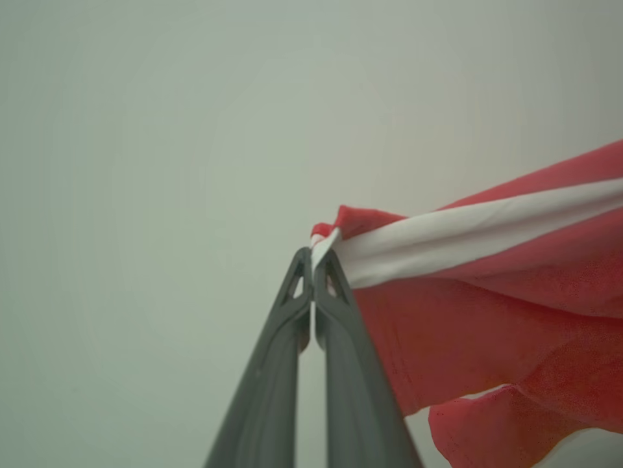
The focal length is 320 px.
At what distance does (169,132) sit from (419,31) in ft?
1.112

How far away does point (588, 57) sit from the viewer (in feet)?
1.324

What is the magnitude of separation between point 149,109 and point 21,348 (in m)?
0.343

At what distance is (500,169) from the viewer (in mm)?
405

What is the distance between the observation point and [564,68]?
40.4cm

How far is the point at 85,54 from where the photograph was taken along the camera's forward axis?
38.4 cm

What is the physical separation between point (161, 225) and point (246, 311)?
0.152 meters

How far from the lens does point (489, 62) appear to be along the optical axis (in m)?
0.403

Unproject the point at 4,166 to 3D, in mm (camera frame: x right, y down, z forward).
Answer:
(-380, -85, 373)

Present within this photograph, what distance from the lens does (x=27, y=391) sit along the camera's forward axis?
1.228 ft

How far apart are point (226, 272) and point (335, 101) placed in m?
0.255

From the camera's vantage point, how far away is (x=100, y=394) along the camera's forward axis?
0.381m

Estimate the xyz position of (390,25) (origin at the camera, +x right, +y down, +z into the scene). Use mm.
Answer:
(100, -263, 400)

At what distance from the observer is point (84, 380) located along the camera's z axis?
38.0cm

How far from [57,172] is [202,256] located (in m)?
0.207

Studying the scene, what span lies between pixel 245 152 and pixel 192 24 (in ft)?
0.567

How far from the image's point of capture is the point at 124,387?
383mm

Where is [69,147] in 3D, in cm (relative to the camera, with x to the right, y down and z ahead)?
(-30.0, -10.8, 38.2)
